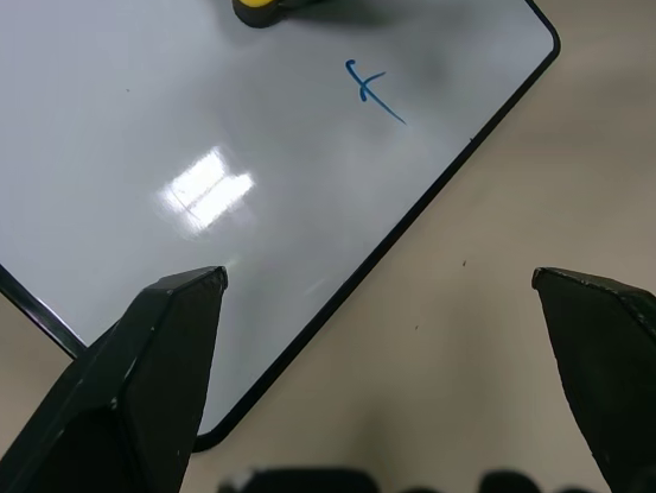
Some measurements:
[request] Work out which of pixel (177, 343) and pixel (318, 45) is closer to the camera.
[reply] Pixel (177, 343).
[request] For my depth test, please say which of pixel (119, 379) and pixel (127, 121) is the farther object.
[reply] Pixel (127, 121).
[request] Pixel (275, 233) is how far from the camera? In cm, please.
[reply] 17.4 centimeters.
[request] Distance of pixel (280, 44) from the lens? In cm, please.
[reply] 19.2 centimeters.
